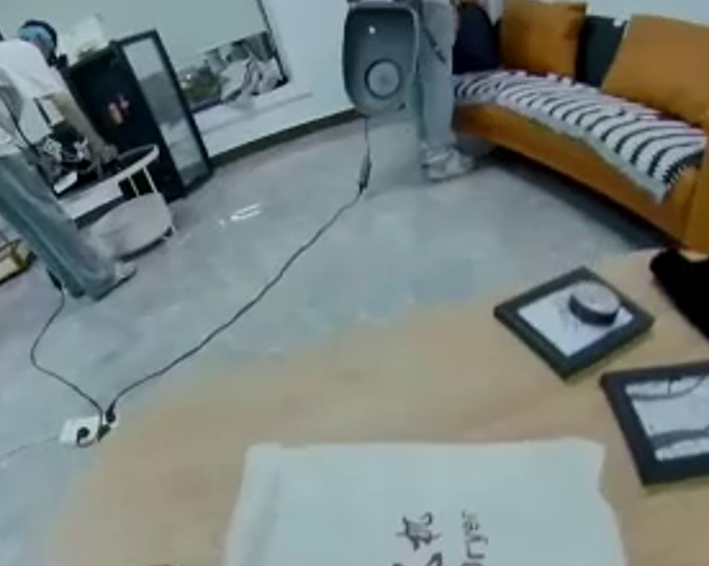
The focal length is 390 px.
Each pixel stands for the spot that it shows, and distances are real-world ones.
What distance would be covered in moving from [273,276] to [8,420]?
115.4cm

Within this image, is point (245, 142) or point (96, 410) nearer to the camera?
point (96, 410)

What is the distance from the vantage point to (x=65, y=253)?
1.406 meters

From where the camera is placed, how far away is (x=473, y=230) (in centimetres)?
152.3

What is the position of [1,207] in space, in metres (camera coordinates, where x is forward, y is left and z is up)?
(1.159, 1.346, 0.408)

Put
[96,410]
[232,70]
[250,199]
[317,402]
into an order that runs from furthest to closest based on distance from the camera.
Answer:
[232,70] > [250,199] > [96,410] > [317,402]

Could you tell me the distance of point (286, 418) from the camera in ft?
1.238

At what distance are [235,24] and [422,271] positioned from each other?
2298 mm

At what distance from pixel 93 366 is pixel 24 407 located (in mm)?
326

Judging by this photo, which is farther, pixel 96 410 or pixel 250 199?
pixel 250 199

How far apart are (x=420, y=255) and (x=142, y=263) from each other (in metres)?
1.280

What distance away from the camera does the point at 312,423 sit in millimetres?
370

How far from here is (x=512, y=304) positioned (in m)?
0.470

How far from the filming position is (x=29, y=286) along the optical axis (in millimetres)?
1870

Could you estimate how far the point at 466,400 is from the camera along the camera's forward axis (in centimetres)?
38.3

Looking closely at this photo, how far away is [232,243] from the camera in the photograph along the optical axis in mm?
1741

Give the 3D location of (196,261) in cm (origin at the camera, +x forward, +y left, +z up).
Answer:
(165.2, 67.7, 11.9)
